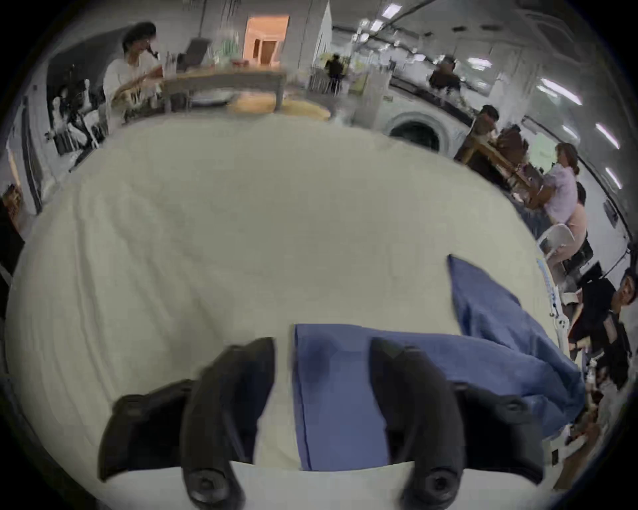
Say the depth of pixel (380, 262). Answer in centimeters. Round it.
About 23 centimeters.
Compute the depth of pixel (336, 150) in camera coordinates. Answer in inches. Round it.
About 16 inches.
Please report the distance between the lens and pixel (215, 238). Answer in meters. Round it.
About 0.20 meters.
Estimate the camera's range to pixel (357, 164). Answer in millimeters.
About 373 millimeters.
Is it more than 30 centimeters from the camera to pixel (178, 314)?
No.
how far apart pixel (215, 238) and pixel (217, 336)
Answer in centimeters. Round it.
About 11 centimeters.
